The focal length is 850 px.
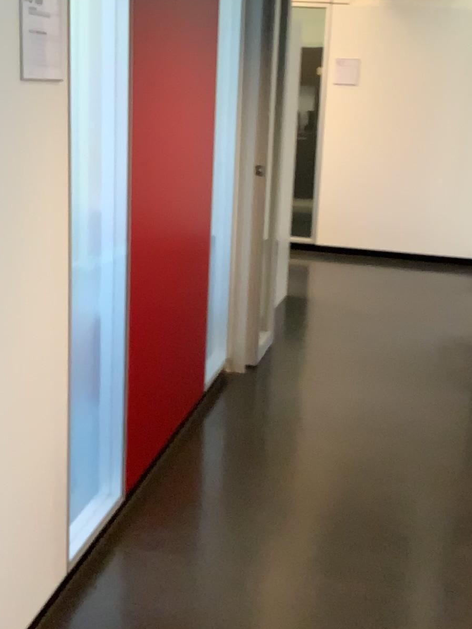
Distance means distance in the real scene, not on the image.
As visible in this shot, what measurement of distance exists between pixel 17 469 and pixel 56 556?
1.54 feet

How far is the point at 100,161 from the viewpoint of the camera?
103 inches

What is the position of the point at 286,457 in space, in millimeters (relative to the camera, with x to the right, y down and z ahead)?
(208, 585, 3509)

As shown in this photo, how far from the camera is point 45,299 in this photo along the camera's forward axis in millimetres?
2201

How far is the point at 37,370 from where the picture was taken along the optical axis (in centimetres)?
220

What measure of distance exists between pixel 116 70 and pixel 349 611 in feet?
5.87

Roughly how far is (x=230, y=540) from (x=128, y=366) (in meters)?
0.68

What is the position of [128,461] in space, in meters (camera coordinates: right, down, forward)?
(-0.38, 0.52, 3.07)

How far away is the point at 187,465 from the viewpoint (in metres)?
3.41

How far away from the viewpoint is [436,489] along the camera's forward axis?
10.8 ft

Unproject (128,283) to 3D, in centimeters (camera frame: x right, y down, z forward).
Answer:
(-36, -10, 285)

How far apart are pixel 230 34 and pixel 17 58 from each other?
2.15 m

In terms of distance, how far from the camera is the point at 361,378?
4.40 metres

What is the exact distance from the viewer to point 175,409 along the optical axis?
3561mm

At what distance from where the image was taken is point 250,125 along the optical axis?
4.17 m

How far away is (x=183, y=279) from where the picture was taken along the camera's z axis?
3487 millimetres
